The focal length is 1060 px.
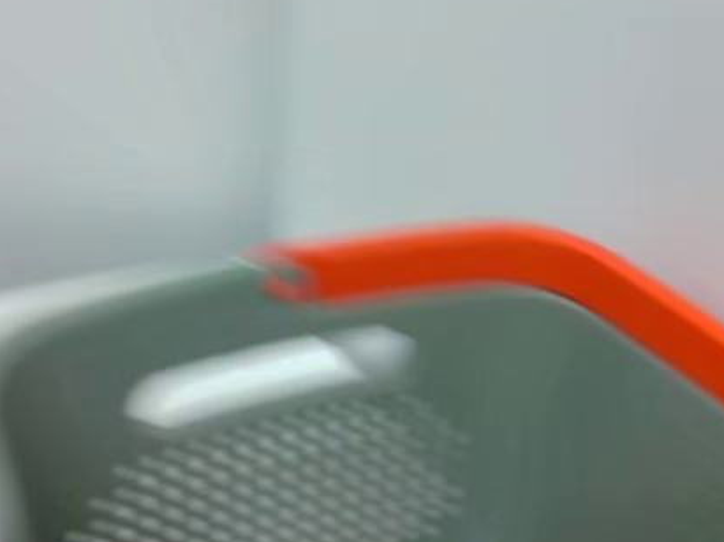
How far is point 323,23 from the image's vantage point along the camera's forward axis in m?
0.693

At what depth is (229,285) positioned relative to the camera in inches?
15.75

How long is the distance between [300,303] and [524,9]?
22.5cm

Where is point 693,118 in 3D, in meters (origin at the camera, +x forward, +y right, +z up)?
(0.469, 0.145, 0.067)

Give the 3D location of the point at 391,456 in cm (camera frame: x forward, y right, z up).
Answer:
(47.4, 1.3, -8.2)

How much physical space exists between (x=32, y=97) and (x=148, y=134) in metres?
0.081

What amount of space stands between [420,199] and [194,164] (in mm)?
173

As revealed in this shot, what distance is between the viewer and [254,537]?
46.4 cm

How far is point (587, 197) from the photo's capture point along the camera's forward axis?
1.756 ft

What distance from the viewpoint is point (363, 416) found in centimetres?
45.4

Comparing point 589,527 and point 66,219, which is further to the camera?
point 66,219

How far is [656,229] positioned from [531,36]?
12.2 centimetres

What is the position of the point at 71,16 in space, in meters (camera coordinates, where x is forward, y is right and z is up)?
(0.639, -0.175, 0.154)

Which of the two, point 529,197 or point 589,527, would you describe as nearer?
point 589,527

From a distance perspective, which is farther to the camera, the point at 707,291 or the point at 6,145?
the point at 6,145

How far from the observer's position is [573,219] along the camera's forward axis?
0.546 metres

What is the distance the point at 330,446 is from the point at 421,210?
238mm

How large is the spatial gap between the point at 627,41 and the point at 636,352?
0.146 meters

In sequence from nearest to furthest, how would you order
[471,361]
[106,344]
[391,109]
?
1. [106,344]
2. [471,361]
3. [391,109]

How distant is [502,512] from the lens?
0.515m

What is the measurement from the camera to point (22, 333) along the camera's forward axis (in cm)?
38.6

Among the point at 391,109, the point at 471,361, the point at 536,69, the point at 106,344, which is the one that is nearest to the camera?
the point at 106,344

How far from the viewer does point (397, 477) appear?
48.2cm
